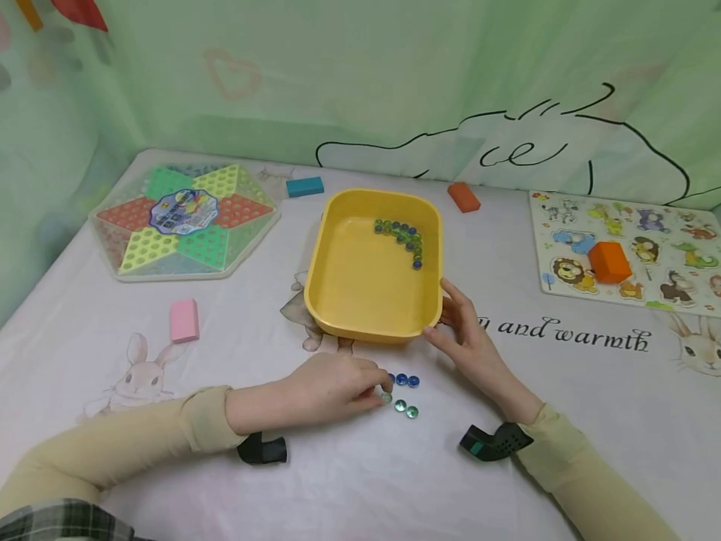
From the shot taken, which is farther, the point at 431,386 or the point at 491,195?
the point at 491,195

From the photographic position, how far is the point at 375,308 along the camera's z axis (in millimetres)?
475

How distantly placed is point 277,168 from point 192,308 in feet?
1.05

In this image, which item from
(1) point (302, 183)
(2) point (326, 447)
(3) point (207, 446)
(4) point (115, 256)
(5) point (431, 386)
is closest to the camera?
(3) point (207, 446)

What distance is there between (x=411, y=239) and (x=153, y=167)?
46.3 centimetres

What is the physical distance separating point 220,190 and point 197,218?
75 mm

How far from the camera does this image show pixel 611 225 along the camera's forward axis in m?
0.59

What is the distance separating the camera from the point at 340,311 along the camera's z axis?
468mm

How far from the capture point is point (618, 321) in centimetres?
49.3

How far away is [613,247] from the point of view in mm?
518

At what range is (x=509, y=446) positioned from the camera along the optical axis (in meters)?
0.36

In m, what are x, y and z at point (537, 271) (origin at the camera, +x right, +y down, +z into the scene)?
(0.257, 0.001, 0.532)

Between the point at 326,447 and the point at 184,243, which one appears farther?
the point at 184,243

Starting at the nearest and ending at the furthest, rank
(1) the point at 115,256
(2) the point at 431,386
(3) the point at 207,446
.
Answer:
1. (3) the point at 207,446
2. (2) the point at 431,386
3. (1) the point at 115,256

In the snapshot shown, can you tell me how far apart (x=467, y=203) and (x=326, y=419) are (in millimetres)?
424

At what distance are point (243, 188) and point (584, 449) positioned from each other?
0.58 meters

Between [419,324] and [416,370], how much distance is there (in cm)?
6.4

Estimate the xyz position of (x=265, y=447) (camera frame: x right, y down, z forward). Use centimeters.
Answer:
(-9.4, 19.4, 35.1)

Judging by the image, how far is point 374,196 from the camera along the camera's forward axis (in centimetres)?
53.1

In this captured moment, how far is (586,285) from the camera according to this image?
521 mm

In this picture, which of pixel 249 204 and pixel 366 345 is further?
pixel 249 204

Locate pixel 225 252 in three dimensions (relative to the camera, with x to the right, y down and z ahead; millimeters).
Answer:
(-198, -29, 518)

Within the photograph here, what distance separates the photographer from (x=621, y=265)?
503 millimetres
